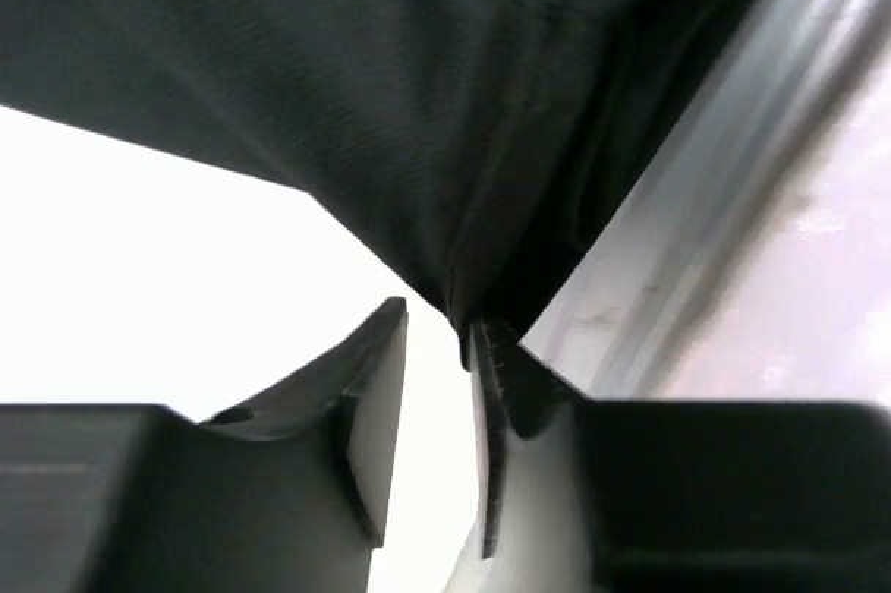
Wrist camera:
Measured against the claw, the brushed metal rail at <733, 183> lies right.
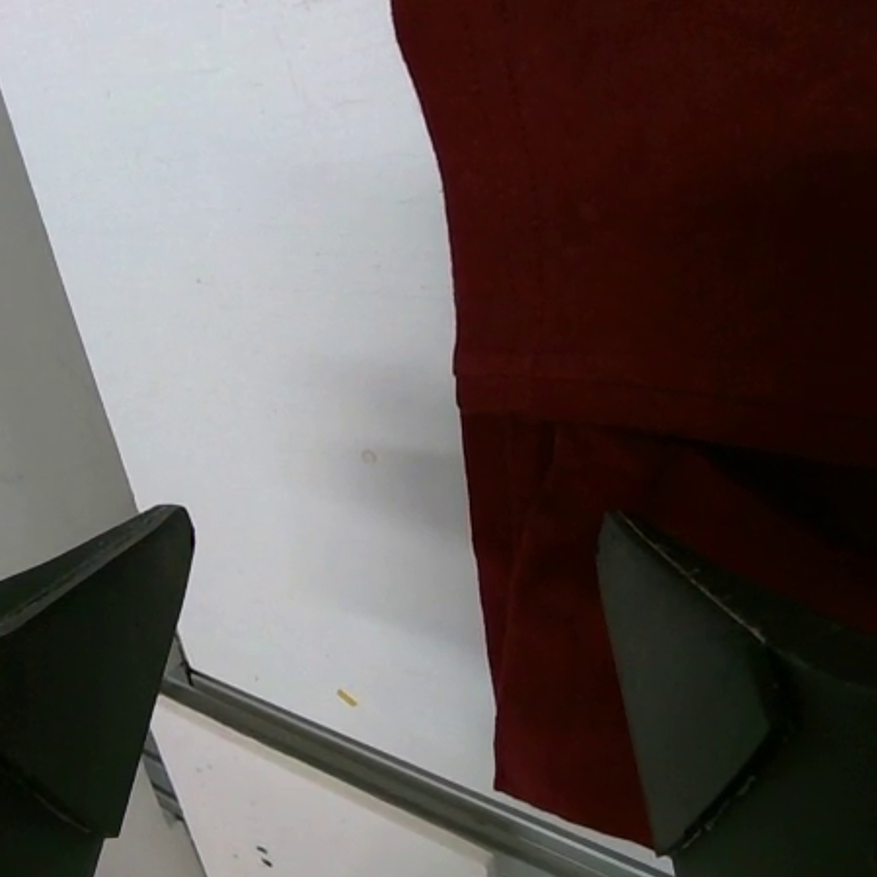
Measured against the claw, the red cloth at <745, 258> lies right.
